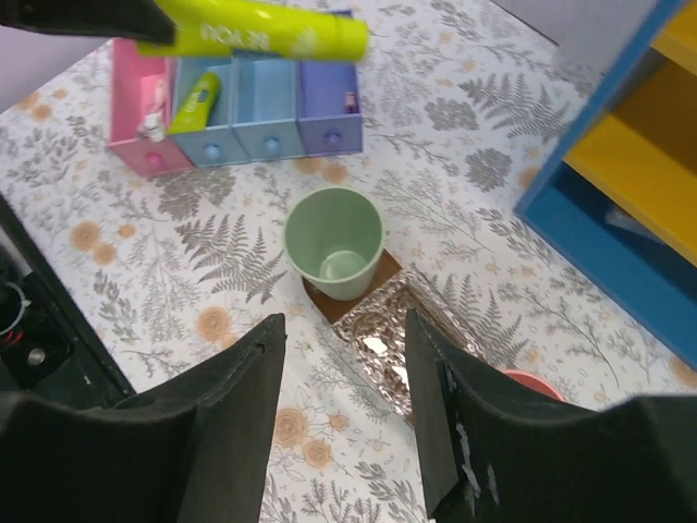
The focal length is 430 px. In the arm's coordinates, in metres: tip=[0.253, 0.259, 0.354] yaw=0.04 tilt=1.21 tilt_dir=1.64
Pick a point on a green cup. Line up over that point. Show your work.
Green cup: pixel (334, 231)
Spot straight below the gripper: (367, 378)
Error right in the image ~ -0.033 m
Error up in the image ~ 0.148 m
Image right, in the arm's axes = (cos(yaw), sin(yaw)) = (cos(0.04), sin(0.04)) = (0.999, 0.040)
Image up, in the arm's axes = (-sin(yaw), cos(yaw)) = (-0.040, 0.999)
Move = error right * image right + error up * image up = -0.033 * (0.999, 0.040) + 0.148 * (-0.040, 0.999) = (-0.039, 0.147) m
New position = tip + move = (0.253, 0.259) + (-0.039, 0.147) = (0.214, 0.406) m
Length of the move = sqrt((-0.039)**2 + 0.147**2) = 0.152 m
Lined up before moving (within 0.02 m)? 0.152 >= 0.02, so no
